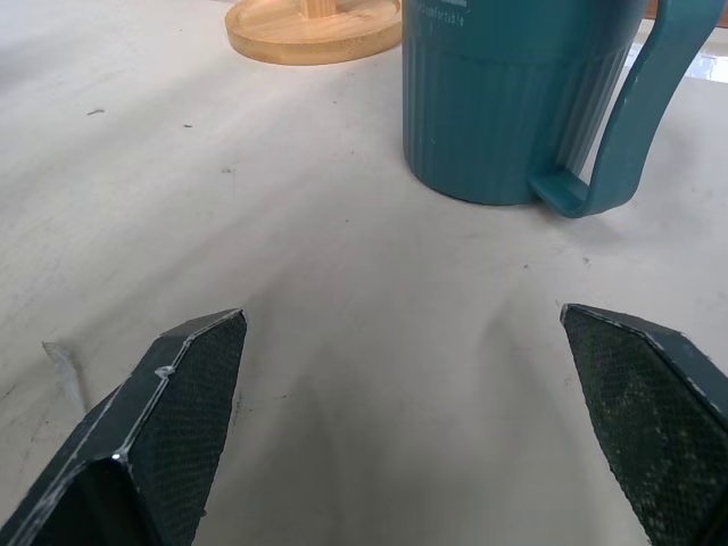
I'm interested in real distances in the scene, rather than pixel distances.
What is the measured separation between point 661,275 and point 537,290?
0.04m

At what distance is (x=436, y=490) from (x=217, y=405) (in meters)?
0.05

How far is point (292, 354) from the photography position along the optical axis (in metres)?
0.12

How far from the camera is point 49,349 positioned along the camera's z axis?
0.429ft

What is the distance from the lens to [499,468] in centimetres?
10.0

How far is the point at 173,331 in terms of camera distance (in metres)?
0.08

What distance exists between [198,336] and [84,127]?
0.667 feet

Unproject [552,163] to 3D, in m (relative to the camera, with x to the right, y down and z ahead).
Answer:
(0.066, -0.037, 0.152)

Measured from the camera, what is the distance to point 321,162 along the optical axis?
0.633ft

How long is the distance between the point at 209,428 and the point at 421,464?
0.164 feet

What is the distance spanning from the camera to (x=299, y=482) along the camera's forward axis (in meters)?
0.10

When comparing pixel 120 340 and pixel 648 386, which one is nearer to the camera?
pixel 648 386

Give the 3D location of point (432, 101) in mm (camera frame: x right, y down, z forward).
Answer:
(25, -57, 150)

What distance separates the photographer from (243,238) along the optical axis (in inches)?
6.34

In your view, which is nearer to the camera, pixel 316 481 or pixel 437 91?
pixel 316 481

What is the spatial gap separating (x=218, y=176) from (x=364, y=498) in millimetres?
141

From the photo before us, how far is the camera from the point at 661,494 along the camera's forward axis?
0.222ft

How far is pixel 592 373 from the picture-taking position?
0.09 metres

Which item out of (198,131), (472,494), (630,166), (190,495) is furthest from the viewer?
(198,131)

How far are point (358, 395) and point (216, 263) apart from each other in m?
0.07

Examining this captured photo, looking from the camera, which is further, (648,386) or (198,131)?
(198,131)

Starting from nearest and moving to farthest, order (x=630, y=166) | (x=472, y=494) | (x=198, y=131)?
(x=472, y=494) < (x=630, y=166) < (x=198, y=131)

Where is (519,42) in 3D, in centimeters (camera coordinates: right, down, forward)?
(4.5, -6.4, 12.4)
